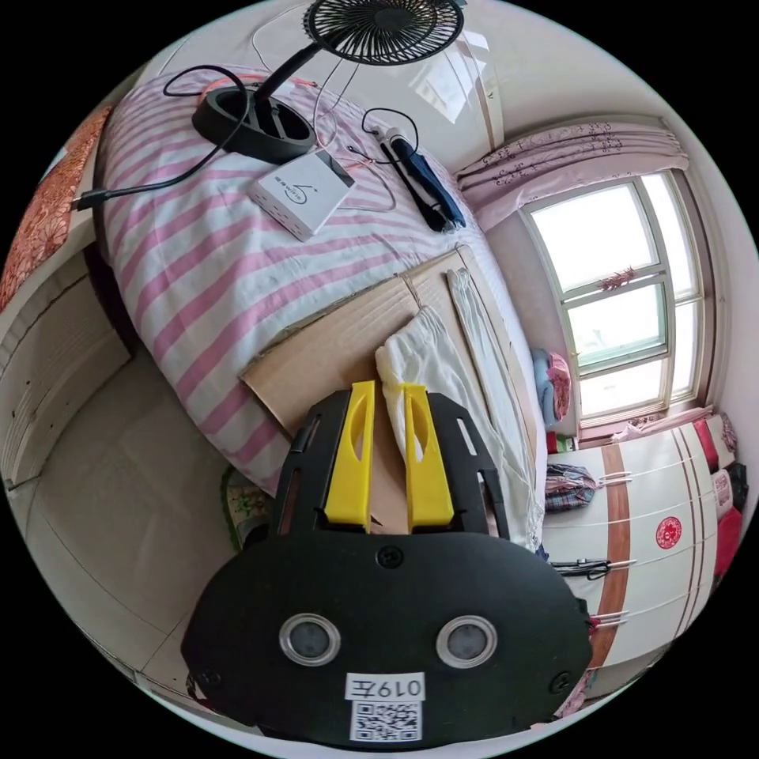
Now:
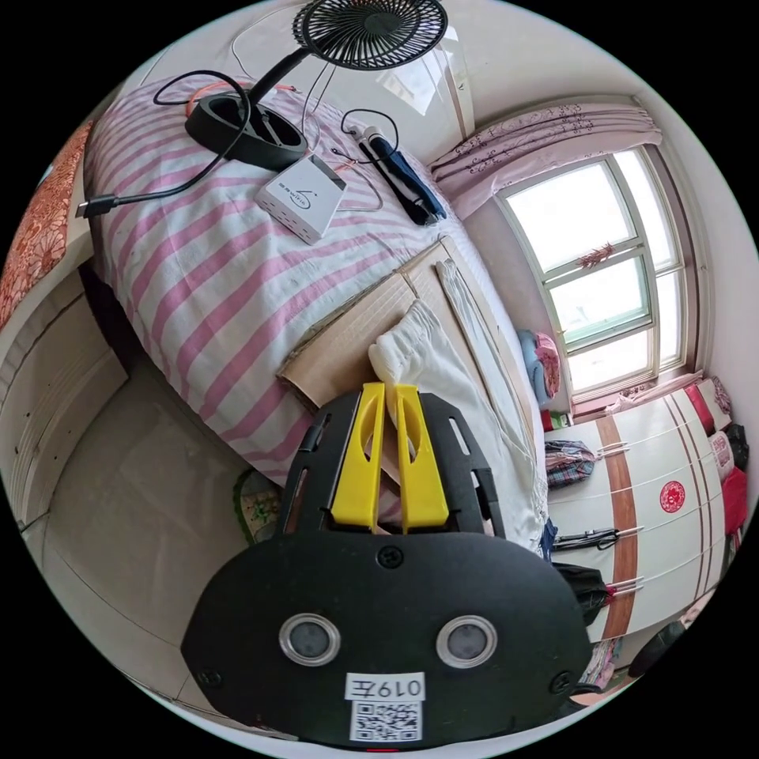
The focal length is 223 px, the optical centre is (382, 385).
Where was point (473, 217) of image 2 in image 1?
[497, 229]
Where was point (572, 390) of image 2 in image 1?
[581, 415]
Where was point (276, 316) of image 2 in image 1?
[246, 314]
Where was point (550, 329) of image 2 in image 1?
[565, 350]
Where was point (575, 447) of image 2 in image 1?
[578, 472]
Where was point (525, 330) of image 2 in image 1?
[539, 348]
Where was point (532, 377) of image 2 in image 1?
[541, 397]
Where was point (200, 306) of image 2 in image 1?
[175, 299]
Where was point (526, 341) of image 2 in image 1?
[539, 360]
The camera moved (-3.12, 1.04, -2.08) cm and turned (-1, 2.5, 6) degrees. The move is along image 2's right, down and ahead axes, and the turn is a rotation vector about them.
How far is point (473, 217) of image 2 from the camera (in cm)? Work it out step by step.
Match in image 1: (497, 229)
Lens distortion: too large to triangulate
Depth by eye ≈ 162.4 cm
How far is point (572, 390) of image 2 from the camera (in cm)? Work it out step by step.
Match in image 1: (581, 415)
Lens distortion: too large to triangulate
Depth by eye ≈ 270.1 cm
